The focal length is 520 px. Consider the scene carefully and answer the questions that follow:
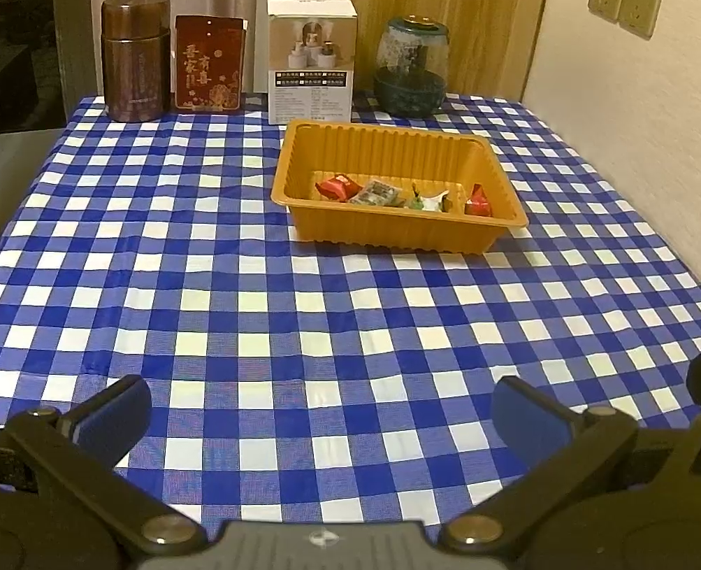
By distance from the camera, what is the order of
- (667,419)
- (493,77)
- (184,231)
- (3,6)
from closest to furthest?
(667,419), (184,231), (3,6), (493,77)

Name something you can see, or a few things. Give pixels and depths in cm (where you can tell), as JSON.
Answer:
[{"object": "wrapped snacks", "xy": [376, 193]}, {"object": "checked table", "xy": [267, 301], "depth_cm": 49.7}]

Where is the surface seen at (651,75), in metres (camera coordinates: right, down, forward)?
(0.456, -0.304, 0.644)

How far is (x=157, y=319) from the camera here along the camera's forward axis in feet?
1.50

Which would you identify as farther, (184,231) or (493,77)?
(493,77)

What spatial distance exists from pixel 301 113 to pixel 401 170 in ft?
0.69

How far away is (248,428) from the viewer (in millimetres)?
387

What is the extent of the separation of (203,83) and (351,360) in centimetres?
54.3

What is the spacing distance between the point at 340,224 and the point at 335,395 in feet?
0.66

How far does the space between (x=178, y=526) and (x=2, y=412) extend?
393mm

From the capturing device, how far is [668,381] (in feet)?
1.52

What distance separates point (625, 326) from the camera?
1.707 ft

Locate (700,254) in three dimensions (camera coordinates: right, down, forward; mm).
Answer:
(487, -35, 606)

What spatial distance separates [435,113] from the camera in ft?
2.91

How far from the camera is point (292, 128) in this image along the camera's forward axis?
650 millimetres

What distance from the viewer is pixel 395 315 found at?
503 millimetres

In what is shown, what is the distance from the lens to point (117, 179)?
62.3 cm

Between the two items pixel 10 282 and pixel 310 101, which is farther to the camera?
pixel 310 101
